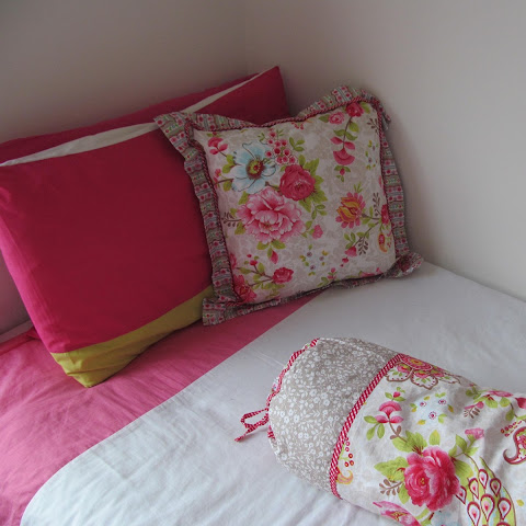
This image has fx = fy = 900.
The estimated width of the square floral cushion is 42 cm.
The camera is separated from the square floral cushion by 186 cm.
